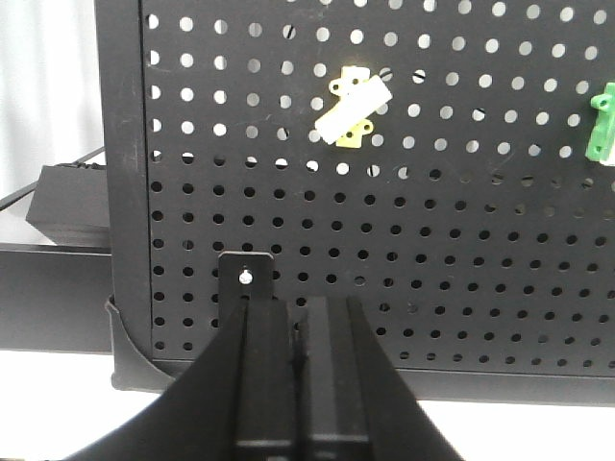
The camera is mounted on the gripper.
From the viewpoint of this photo, the point at (547,423) is 287 mm away.
Measured from the camera, the point at (185,141) is 238 mm away.
The depth of the point at (333,359) is 86 mm.
The front-to-back separation from the point at (250,166) back to the point at (548,367) is 39 mm.
The distance between the lens and the point at (177,343) is 274 mm.
The z-distance from the camera to the point at (360,96) is 218 mm.
Measured in 3D, the distance from the point at (250,166) to the point at (548,367) is 213 mm.
